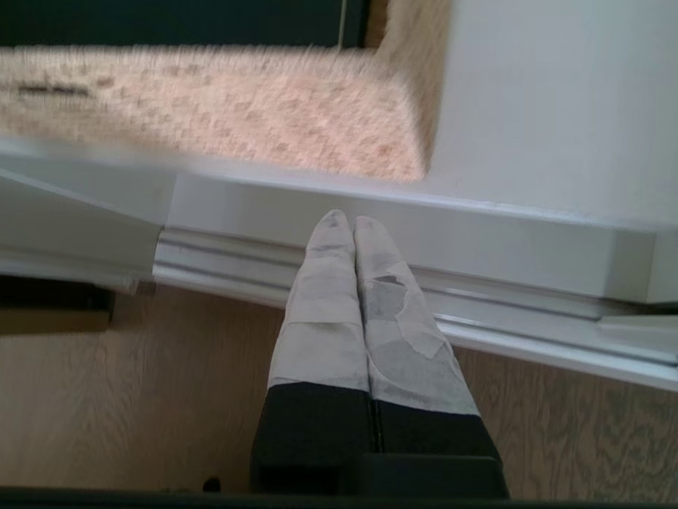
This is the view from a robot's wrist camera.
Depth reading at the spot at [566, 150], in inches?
10.4
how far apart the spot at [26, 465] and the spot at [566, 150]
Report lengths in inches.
46.8
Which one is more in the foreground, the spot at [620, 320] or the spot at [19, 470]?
spot at [620, 320]
